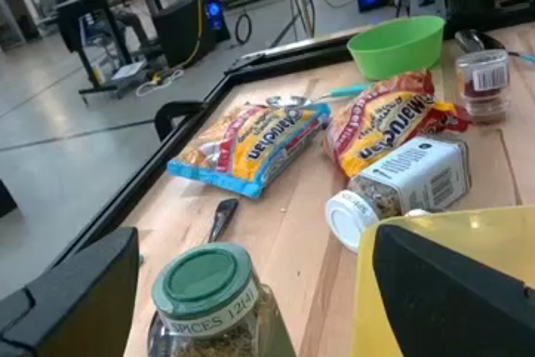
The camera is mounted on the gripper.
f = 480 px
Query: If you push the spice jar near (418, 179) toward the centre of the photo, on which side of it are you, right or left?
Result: right
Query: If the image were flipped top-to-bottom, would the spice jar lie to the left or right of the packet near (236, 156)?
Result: right
